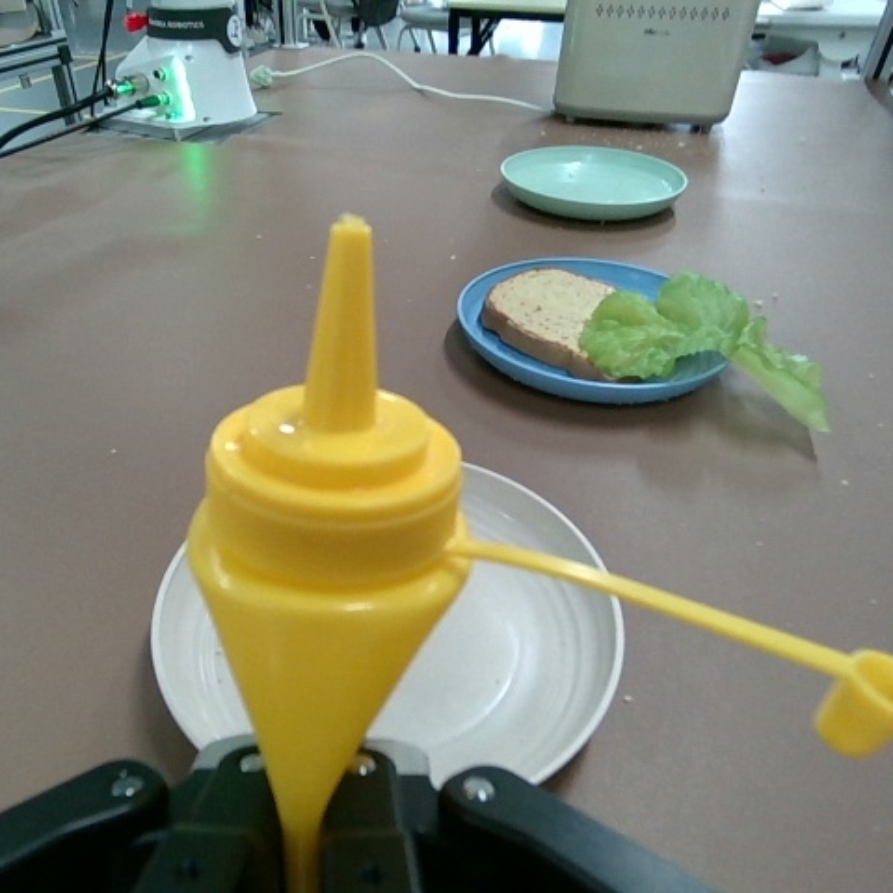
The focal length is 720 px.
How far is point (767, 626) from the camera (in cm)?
33.2
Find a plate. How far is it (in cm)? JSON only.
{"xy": [510, 683], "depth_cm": 30.0}
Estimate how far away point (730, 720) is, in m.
0.294
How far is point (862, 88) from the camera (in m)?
1.254
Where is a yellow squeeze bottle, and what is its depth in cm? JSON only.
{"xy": [324, 525], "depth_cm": 9.3}
